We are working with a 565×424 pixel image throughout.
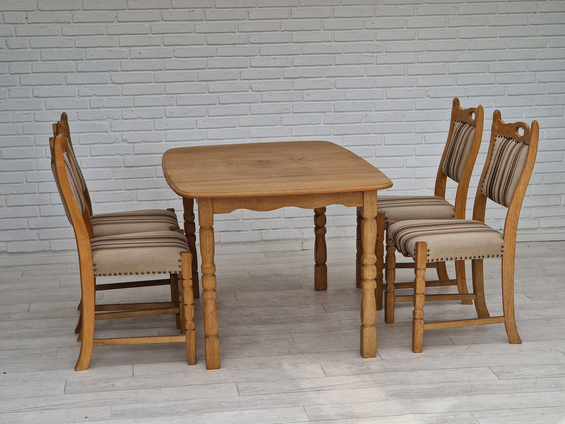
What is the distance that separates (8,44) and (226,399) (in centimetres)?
250

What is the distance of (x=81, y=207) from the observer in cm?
243

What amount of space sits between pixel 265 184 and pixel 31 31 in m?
2.06

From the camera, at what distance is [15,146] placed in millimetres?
3635

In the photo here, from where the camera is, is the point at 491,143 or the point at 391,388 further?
the point at 491,143

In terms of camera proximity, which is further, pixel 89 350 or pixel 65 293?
pixel 65 293

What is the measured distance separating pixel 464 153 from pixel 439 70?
1.12 metres

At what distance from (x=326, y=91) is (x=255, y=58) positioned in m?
0.47

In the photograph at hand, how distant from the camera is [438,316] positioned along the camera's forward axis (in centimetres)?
289

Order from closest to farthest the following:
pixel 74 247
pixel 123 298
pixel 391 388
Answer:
pixel 391 388 < pixel 123 298 < pixel 74 247

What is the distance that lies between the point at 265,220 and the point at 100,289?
1397 mm

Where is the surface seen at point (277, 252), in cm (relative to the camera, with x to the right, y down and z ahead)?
(-3, 25, 393)

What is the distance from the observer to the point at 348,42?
375cm

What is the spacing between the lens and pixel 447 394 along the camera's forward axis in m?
2.16

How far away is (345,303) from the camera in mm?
3041

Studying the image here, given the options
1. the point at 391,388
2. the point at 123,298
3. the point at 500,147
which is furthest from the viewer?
the point at 123,298

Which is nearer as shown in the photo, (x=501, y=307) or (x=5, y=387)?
(x=5, y=387)

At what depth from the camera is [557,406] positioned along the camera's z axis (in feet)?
6.77

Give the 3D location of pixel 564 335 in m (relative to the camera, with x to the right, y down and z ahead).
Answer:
(1.19, 0.52, 2.64)

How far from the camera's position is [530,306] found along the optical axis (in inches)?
117

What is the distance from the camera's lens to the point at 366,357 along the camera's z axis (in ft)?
8.02

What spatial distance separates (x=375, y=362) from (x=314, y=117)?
183 centimetres

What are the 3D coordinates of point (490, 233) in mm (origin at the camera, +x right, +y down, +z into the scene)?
(827, 86, 2471)
